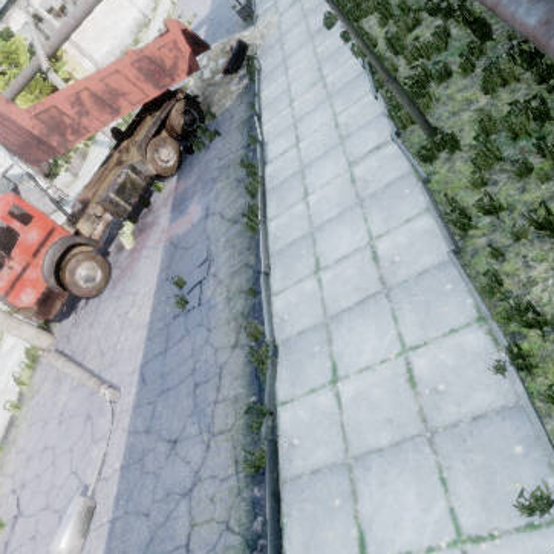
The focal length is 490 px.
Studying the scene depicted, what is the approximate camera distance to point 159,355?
32.6 ft

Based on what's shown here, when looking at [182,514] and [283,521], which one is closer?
[283,521]

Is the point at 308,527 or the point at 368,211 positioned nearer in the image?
the point at 308,527

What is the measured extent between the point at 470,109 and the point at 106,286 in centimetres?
1025

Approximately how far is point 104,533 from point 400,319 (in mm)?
5769

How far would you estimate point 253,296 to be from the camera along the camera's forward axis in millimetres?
8879

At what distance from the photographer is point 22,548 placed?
945 cm

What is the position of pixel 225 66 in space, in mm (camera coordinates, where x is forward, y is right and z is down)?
(15934, -1771, -7284)

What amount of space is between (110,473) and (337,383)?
15.5 ft

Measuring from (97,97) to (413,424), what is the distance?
1164 centimetres

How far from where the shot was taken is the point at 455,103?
823 cm

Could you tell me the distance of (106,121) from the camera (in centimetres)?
1307

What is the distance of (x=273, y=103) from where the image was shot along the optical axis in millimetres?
13091

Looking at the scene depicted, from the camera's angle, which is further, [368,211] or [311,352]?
[368,211]

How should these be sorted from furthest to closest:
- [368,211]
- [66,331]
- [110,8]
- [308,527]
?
[110,8] > [66,331] > [368,211] > [308,527]

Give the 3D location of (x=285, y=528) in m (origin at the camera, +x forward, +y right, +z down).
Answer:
(6.24, 0.04, 2.84)

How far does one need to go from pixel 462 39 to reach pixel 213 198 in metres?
6.49

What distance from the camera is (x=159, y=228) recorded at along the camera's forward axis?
1345cm

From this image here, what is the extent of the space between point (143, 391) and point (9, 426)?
5662 mm

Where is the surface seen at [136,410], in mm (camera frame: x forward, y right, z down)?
(9430, -2677, 2455)

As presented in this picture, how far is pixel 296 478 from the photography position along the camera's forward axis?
6500 millimetres

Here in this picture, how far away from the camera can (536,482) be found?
494 centimetres

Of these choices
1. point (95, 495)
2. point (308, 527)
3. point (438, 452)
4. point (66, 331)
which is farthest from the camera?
point (66, 331)
